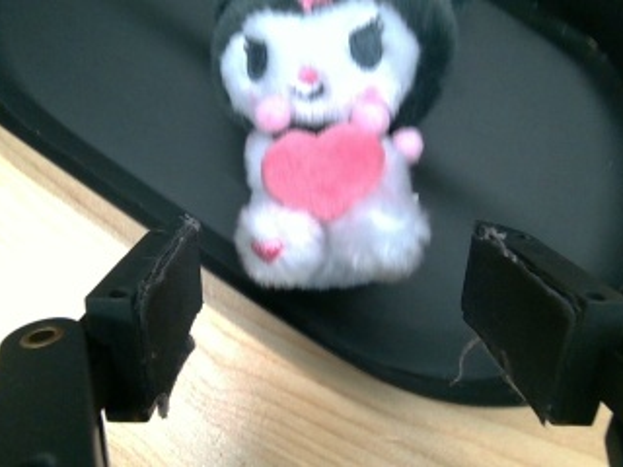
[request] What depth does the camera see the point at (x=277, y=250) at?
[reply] 10.7 centimetres
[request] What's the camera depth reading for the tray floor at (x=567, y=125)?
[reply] 16.2 centimetres
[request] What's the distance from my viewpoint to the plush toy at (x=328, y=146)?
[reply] 10.9 centimetres
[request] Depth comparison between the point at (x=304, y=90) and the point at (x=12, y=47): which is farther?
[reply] the point at (x=12, y=47)
